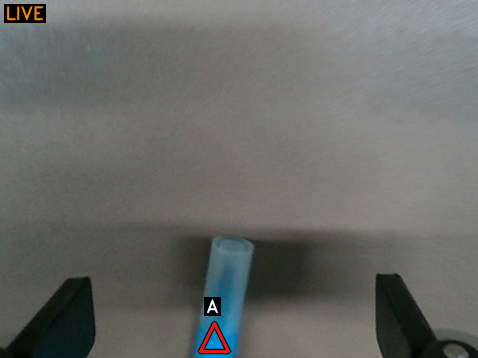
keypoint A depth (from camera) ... 17.4 cm
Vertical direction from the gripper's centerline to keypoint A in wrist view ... Down
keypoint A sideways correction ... 0.8 cm to the left
